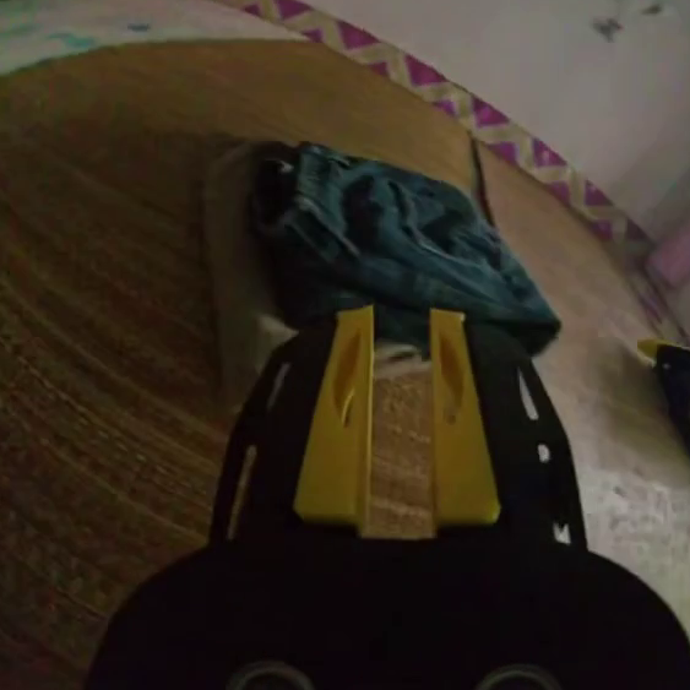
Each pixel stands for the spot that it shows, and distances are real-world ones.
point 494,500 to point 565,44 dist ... 1.982 m.
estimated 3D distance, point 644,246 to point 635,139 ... 0.713 m.
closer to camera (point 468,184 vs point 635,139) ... Point 468,184.
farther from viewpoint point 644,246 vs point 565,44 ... Point 644,246.
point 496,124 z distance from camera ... 1.403 m.
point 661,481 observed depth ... 0.476 m.
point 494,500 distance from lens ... 0.063 m.
